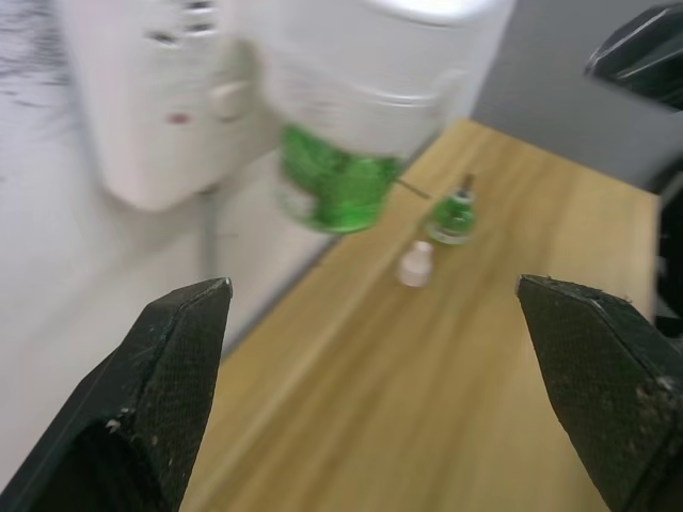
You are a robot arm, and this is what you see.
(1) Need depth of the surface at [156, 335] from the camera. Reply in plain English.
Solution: From the viewpoint of this photo, the surface at [156, 335] is 6.9 cm away.
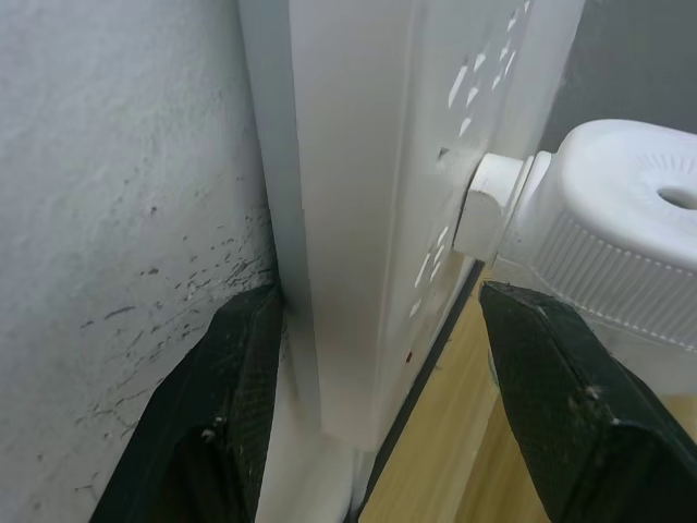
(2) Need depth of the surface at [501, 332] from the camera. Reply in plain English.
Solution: From the viewpoint of this photo, the surface at [501, 332] is 8.5 cm away.
